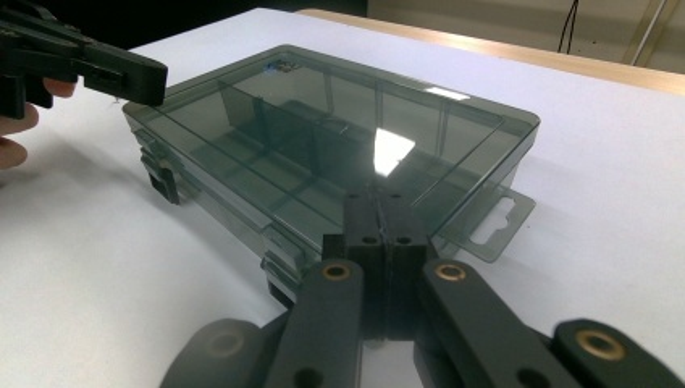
### Of the two, point (353, 325) and point (364, 350), which one is farther back?
point (364, 350)

### Of the two, point (487, 120) and point (435, 139), which one is farther back?
point (435, 139)

### Of the two, point (183, 275) and point (551, 322), which one is farther back?
point (183, 275)

